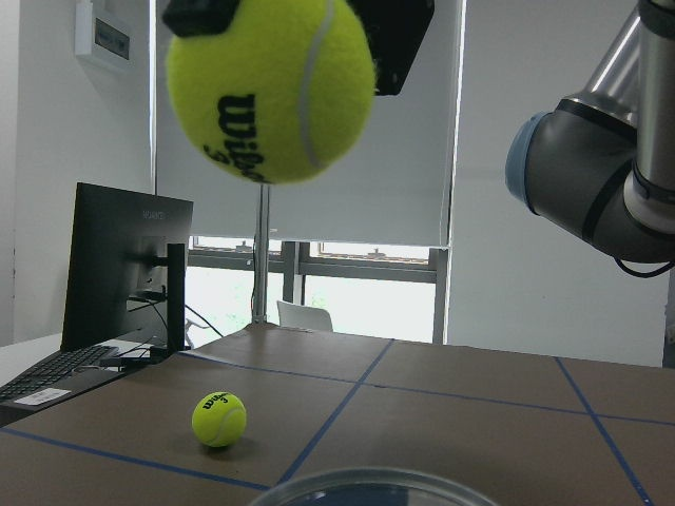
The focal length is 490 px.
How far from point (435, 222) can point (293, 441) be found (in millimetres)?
2018

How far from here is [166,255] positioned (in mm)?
1252

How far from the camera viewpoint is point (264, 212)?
1.367 metres

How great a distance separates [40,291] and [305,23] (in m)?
2.453

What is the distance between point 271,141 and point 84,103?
2.635 metres

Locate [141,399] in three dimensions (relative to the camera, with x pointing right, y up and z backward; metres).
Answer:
(-0.310, -0.229, -0.776)

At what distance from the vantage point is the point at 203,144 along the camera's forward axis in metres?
0.159

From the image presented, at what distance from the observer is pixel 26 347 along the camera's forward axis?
4.524ft

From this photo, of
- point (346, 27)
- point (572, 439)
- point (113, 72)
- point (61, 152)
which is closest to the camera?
point (346, 27)

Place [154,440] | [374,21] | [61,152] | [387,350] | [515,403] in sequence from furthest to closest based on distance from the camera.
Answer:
[61,152], [387,350], [515,403], [154,440], [374,21]

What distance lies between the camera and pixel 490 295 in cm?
242.9

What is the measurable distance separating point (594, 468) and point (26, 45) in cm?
245.5

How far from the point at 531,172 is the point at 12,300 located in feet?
7.415

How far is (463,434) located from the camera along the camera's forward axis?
70.9 centimetres

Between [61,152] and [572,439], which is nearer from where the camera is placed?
[572,439]

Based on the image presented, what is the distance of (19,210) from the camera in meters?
2.063

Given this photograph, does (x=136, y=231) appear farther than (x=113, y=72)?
No

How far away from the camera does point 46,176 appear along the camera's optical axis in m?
2.189

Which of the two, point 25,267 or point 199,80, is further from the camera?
point 25,267

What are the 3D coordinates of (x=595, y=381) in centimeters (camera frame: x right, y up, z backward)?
(53.2, -26.0, -100.8)

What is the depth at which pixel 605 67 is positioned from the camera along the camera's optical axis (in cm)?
39.7

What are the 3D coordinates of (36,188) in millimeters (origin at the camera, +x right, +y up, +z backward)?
(-1321, 294, -2143)

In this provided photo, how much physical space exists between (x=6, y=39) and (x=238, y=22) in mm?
2444
